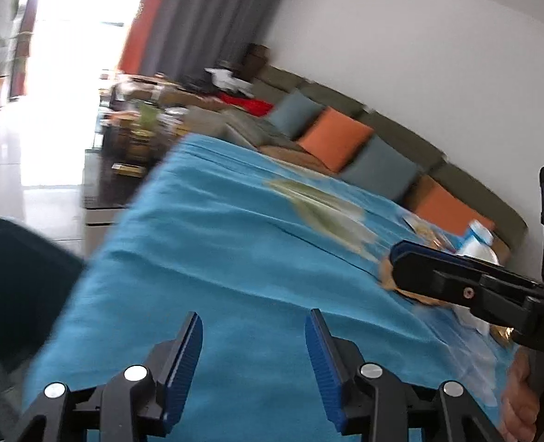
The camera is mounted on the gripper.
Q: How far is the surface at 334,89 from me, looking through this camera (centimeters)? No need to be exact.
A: 226 centimeters, roughly.
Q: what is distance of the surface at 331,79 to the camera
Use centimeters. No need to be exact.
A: Maybe 246 centimeters.
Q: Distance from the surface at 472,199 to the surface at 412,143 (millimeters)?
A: They're about 557 millimeters apart.
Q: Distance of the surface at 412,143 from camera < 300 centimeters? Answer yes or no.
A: yes
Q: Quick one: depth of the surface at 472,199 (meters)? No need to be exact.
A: About 1.38 meters.
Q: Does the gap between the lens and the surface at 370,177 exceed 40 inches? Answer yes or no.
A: yes
